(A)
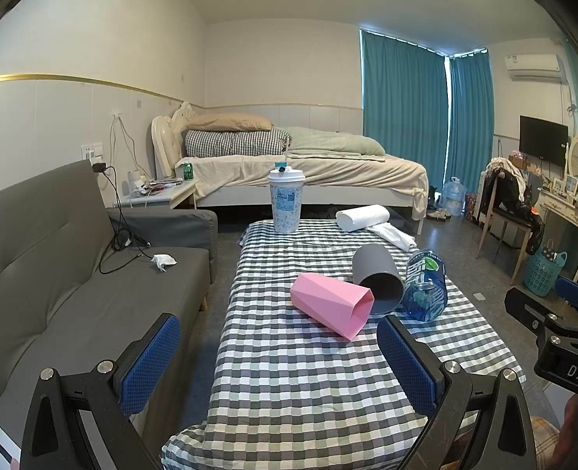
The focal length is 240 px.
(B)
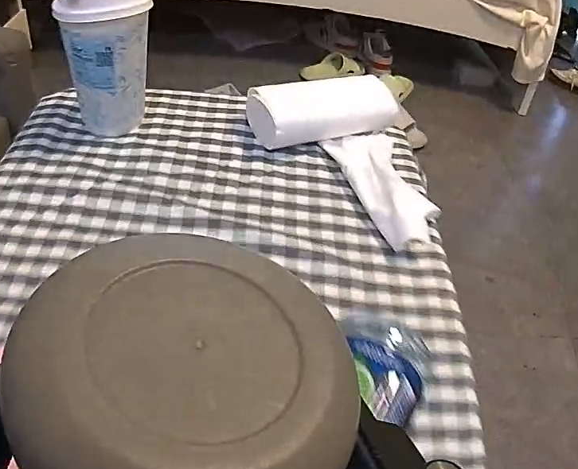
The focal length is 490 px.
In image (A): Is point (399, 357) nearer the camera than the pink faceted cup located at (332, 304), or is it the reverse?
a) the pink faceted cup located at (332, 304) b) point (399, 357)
b)

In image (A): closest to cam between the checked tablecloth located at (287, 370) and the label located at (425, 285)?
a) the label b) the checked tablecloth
b)

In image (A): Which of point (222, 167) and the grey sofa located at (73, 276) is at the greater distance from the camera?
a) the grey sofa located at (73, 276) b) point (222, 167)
b)

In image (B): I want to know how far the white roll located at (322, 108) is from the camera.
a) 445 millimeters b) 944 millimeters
a)

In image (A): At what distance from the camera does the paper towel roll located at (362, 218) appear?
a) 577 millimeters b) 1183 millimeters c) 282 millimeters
a)

